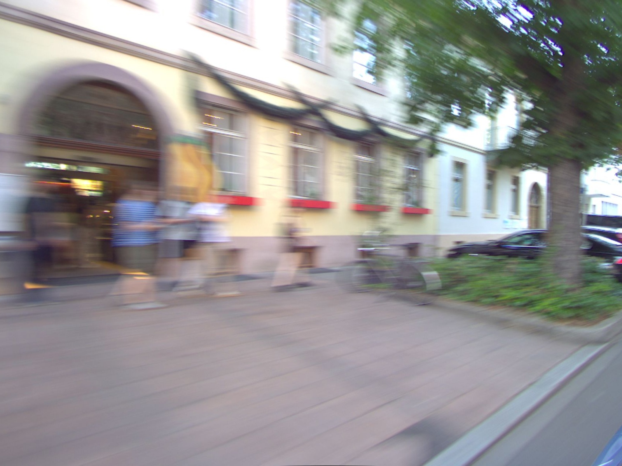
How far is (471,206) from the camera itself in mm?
15878

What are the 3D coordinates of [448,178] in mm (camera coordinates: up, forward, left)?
(2019, 14641, -5314)

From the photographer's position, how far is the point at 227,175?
30.9 feet

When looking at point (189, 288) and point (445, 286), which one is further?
point (445, 286)

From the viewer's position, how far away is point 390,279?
680cm

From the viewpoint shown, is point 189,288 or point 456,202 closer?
point 189,288

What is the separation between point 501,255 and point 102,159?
882 centimetres

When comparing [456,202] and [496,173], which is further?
[496,173]

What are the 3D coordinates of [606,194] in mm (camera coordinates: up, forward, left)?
(2987, 30233, -24005)

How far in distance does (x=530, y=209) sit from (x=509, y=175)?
10.2 feet

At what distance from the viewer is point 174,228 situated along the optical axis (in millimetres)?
6921

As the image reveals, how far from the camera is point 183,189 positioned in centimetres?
693

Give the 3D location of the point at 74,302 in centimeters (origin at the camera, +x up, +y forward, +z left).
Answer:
(-97, 582, 344)

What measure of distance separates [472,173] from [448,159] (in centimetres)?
188

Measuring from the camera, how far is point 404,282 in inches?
260

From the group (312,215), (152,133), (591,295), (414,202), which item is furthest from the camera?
(414,202)

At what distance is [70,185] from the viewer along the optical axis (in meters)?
13.4

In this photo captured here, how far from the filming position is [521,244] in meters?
9.21

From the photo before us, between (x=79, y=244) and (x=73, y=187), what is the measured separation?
4.44 m

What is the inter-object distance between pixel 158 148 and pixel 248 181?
203 centimetres

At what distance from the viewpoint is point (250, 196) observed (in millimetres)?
8808

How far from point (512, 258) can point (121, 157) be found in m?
8.73

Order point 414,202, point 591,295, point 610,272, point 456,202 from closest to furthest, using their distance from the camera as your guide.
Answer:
point 591,295 < point 610,272 < point 414,202 < point 456,202
